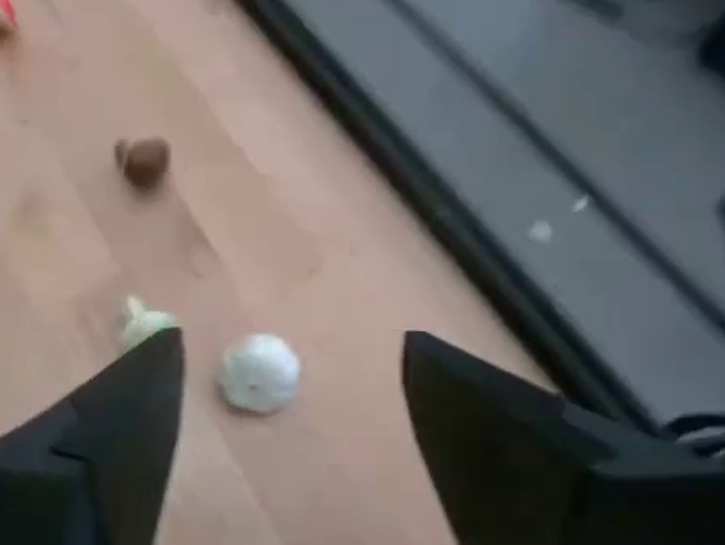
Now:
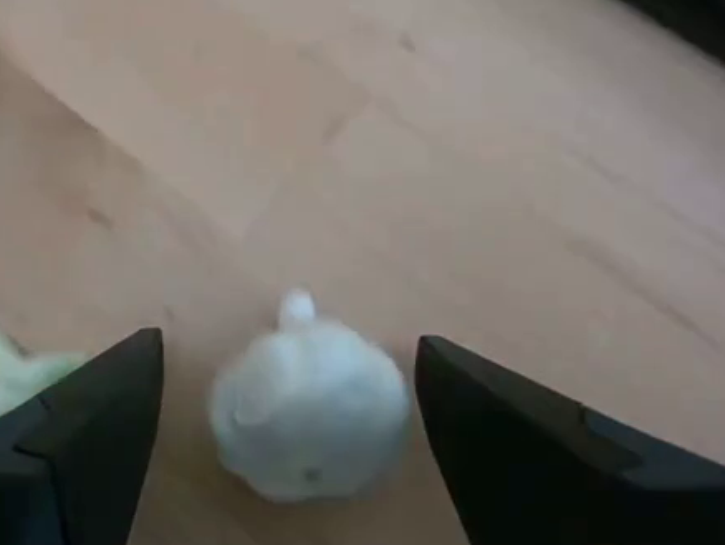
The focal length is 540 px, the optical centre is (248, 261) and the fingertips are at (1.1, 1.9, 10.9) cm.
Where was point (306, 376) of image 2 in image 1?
[263, 348]
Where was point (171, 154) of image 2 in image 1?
[235, 259]
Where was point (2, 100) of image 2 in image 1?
[169, 214]
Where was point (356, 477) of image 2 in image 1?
[270, 401]
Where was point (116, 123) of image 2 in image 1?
[216, 238]
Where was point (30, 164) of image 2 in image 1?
[173, 242]
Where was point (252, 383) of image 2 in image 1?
[242, 346]
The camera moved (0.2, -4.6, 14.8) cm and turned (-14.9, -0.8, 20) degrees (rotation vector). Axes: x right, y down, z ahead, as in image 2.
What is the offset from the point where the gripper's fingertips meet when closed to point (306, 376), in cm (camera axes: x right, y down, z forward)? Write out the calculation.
In image 1: (263, 348)
Lens distortion: small
With the camera's turn undone = (263, 348) rotated by (14.9, 0.8, -20) degrees = (275, 198)
Parallax in y = 198 - 376 = -178 px
Pixels from centre = 198 - 261 = -63 px
Depth = (focal length · move down - pixels from centre · move ahead) / parallax = (540 · (-4.6) - (-63) · 14.8) / (-178) = (-2484 - (-932.4)) / (-178) = -1551.6 / (-178) = 8.7 cm
Right of the camera = (x - centre x) · depth / focal length = (306 - 248) · 8.7 / 540 = 0.9 cm
Down from the camera = (y - centre y) · depth / focal length = (376 - 261) · 8.7 / 540 = 1.9 cm
Offset = (right, down, depth) - fingertips = (0.9, 1.9, 8.7) - (1.1, 1.9, 10.9) = (-0.2, 0.0, -2.2) cm
If I closed now, would that point be between the fingertips? yes
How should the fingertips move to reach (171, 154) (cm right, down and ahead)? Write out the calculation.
In image 1: (235, 259)
Lens distortion: small
With the camera's turn undone = (235, 259) rotated by (14.9, 0.8, -20) degrees = (217, 122)
Parallax in x = 217 - 171 = 46 px
Pixels from centre = 217 - 248 = -31 px
Depth = (focal length · move right - pixels from centre · move ahead) / parallax = (540 · 0.2 - (-31) · 14.8) / 46 = (108 - (-458.8)) / 46 = 566.8 / 46 = 12.3 cm
Right of the camera = (x - centre x) · depth / focal length = (171 - 248) · 12.3 / 540 = -1.8 cm
Down from the camera = (y - centre y) · depth / focal length = (154 - 261) · 12.3 / 540 = -2.4 cm
Offset = (right, down, depth) - fingertips = (-1.8, -2.4, 12.3) - (1.1, 1.9, 10.9) = (-2.9, -4.3, 1.4) cm
If I closed now, would that point be between the fingertips? no
